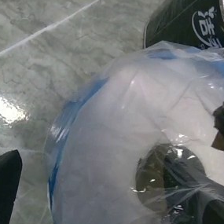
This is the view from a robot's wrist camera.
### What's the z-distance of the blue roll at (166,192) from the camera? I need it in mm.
It's about 127mm away.

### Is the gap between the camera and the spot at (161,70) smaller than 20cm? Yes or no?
Yes

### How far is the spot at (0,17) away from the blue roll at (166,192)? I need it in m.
Looks like 0.17m.

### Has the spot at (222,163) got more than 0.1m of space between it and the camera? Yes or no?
Yes

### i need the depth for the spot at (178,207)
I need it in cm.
Maybe 11cm.

